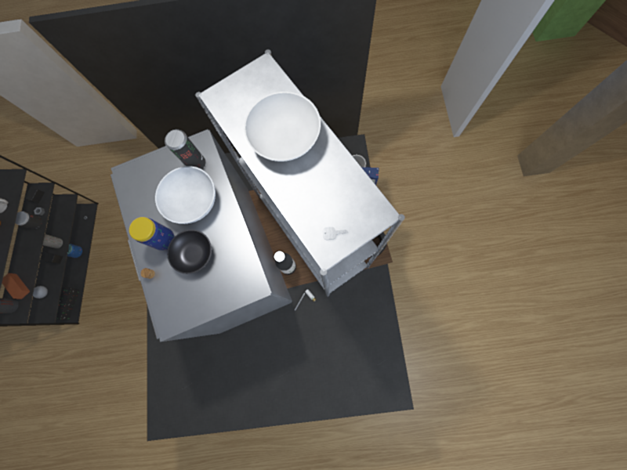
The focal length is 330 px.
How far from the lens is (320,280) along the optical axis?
1247 millimetres

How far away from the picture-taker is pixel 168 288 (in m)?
0.839

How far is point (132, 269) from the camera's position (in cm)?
207.1

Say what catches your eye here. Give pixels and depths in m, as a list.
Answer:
- bottle (285, 263): 1.114 m
- can (184, 149): 0.798 m
- bowl (189, 251): 0.855 m

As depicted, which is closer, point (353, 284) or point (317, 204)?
point (317, 204)

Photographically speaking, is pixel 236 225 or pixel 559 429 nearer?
pixel 236 225

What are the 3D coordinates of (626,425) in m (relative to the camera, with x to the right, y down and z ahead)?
(1.623, 0.989, 1.727)

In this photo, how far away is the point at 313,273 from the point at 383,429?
1.105 metres

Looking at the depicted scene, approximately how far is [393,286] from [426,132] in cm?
103.5

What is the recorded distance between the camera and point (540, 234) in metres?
1.987

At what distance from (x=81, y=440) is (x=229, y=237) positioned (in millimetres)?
1845

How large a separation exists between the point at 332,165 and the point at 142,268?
559 millimetres

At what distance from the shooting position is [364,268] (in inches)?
49.71

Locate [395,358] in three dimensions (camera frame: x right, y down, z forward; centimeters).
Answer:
(29.1, 43.9, 118.5)

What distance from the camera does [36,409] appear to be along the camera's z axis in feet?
6.244

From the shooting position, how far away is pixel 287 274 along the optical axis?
1.269 metres

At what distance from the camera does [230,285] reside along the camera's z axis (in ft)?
2.731

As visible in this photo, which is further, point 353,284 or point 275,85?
point 353,284
